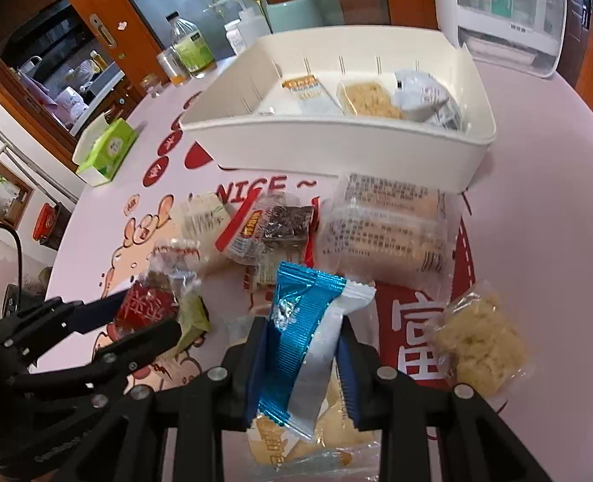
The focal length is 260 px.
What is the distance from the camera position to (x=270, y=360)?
10.0 cm

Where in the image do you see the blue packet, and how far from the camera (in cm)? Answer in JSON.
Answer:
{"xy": [304, 338], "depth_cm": 9.5}

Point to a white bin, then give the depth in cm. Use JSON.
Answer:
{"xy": [343, 149], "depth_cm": 21.3}

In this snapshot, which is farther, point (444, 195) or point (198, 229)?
point (198, 229)

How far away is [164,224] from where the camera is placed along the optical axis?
30.4 cm

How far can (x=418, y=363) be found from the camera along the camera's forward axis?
0.545 feet

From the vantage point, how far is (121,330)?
0.120 m

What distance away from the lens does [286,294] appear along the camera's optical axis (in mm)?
109

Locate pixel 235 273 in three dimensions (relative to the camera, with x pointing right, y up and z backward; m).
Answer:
(-0.058, -0.031, -0.242)

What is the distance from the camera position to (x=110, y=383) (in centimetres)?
7.8

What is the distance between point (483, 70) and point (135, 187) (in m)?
0.633

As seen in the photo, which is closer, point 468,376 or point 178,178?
point 468,376

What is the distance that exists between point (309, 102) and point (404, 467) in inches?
13.92

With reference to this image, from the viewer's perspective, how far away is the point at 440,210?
18.0 centimetres

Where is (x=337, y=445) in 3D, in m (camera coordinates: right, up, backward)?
(0.027, -0.134, -0.132)

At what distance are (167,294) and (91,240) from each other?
373 mm

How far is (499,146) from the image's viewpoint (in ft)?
0.741

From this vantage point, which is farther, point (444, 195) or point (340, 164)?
point (340, 164)

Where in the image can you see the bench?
(556,167)

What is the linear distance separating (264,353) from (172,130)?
462 mm
